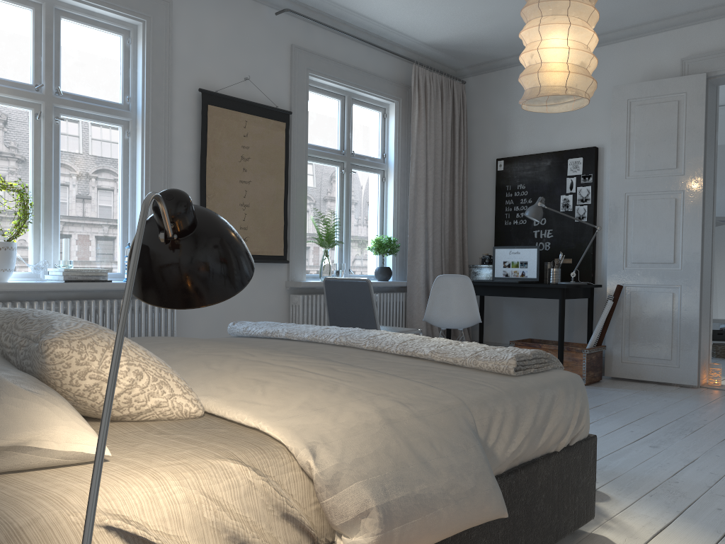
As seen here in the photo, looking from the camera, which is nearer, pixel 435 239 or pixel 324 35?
pixel 324 35

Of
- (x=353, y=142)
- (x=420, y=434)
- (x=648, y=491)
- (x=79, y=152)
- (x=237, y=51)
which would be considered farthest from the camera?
(x=353, y=142)

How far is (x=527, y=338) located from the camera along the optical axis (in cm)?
535

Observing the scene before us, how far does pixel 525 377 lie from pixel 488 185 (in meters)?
4.36

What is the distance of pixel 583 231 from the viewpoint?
5.31 metres

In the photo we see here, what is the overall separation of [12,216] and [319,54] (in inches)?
101

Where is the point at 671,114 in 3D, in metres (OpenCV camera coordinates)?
(2.35, -1.29, 4.78)

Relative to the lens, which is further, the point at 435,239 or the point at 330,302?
the point at 435,239

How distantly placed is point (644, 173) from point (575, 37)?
2.61 m

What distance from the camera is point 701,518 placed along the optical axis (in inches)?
86.1

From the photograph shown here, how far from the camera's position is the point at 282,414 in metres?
1.27

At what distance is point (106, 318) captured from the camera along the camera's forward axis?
3605 mm

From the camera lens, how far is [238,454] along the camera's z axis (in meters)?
1.10

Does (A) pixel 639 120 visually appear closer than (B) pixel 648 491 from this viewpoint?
No

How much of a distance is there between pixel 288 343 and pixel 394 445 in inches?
46.6

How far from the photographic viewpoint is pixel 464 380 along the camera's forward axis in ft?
5.84

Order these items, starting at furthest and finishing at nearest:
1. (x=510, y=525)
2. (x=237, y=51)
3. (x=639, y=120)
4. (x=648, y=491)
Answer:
(x=639, y=120), (x=237, y=51), (x=648, y=491), (x=510, y=525)

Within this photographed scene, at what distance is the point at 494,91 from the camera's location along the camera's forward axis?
595cm

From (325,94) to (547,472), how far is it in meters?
4.01

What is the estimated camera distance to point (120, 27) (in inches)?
152

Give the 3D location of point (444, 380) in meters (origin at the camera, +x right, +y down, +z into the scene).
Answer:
(0.23, 0.27, 1.76)

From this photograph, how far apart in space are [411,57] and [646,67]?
197cm

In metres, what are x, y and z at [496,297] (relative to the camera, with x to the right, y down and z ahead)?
(1.27, 0.14, 5.95)
